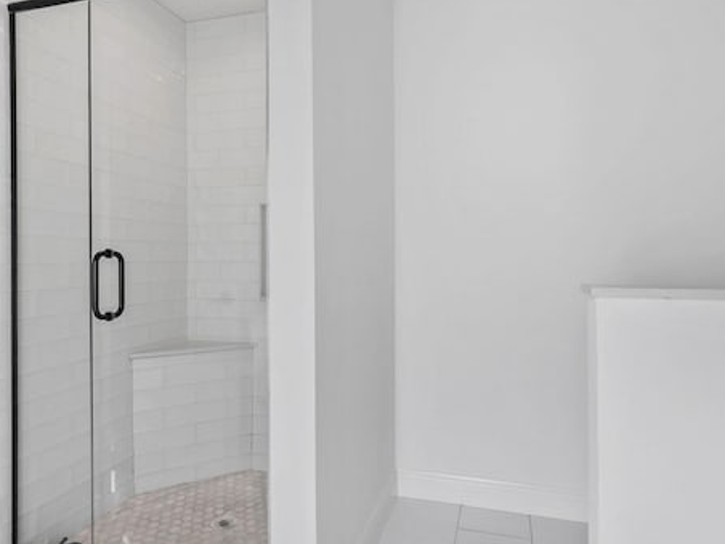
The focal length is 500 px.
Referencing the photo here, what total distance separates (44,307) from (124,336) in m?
0.30

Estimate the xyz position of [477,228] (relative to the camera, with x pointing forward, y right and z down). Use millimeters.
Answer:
(2354, 548, -208)

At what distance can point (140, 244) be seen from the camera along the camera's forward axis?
1.99 m

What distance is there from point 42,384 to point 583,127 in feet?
8.06

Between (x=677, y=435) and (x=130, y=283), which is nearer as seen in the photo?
(x=677, y=435)

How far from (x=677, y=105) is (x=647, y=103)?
119 mm

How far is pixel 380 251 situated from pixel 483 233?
510 mm

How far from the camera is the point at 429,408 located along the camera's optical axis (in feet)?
8.03

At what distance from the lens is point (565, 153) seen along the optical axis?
2.23 m

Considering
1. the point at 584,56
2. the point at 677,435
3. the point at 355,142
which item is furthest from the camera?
the point at 584,56

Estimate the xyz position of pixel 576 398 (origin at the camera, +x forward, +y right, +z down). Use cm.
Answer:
(225, 97, 57)

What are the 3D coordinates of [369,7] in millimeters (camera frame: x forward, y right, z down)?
(2040, 31, -1106)

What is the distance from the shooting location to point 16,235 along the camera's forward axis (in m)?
1.81

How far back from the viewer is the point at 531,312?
2.30 metres

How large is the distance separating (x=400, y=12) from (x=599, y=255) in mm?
1504

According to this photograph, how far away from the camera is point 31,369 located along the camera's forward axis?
185 cm

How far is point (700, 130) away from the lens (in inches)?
82.5

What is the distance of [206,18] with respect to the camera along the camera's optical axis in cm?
182

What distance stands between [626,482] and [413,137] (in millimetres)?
1695

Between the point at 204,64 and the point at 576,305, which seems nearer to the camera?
the point at 204,64

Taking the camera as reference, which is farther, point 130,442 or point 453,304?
point 453,304

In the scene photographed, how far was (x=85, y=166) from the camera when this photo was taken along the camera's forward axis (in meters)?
1.93

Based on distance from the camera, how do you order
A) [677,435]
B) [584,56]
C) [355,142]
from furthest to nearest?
[584,56] → [355,142] → [677,435]
